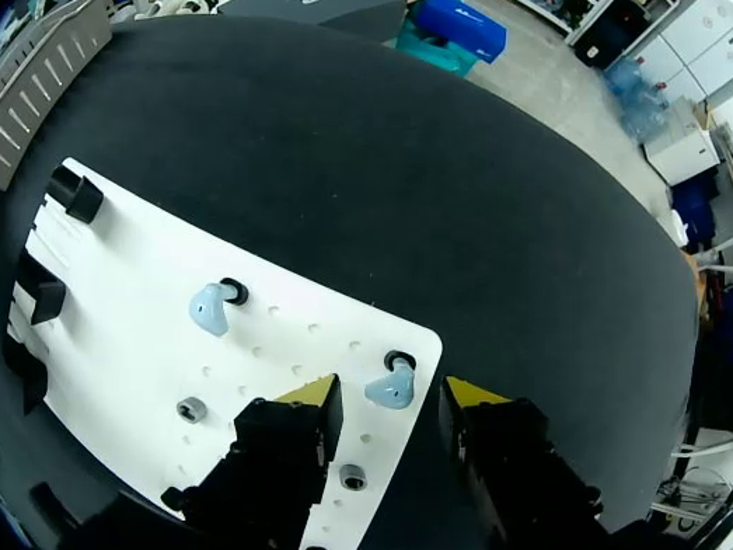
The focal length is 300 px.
Could you estimate how far point x=394, y=204 is from the camera?
0.155 m, roughly.
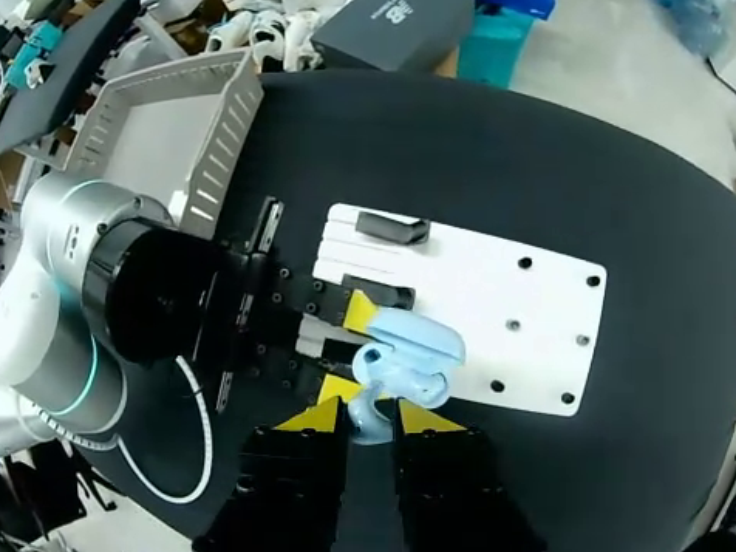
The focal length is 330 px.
Could you estimate how far point x=592, y=251 is from the camera?
0.286 m, roughly.
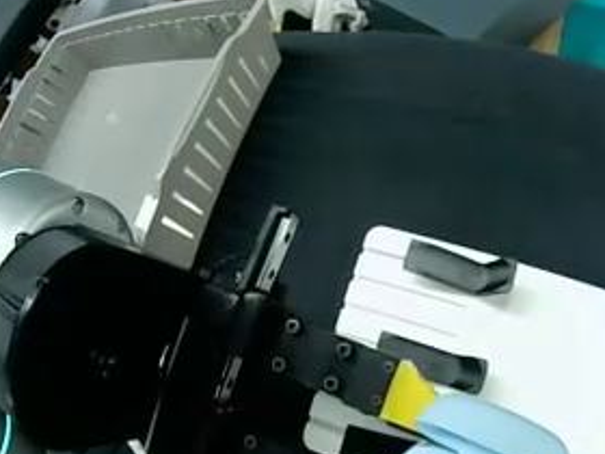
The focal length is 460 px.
Could you estimate how far the case at x=476, y=452 is from the camera?
0.107 m, roughly.
